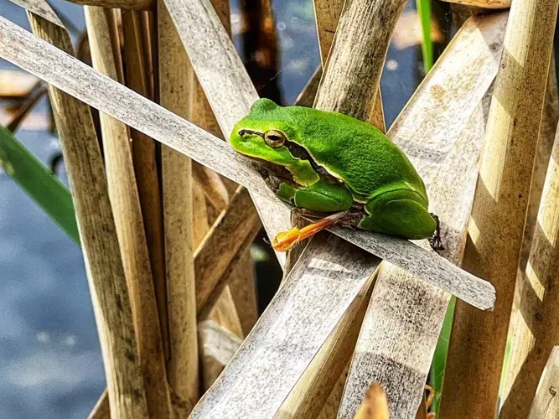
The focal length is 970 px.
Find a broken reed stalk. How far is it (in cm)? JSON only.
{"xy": [366, 33], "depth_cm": 16.8}
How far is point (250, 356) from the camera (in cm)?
14.5
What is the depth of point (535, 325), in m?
0.202
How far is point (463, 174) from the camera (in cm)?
19.3
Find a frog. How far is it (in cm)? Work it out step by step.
Position in the image: (334, 172)
Edge pixels: (237, 123), (438, 225)
Size in pixels = sqrt((438 - 237)^2 + (225 - 123)^2) = 225 px
Physical size: about 4.4 cm
Depth = focal length * physical size / size in pixels = 970 * 4.4 / 225 = 19.0 cm
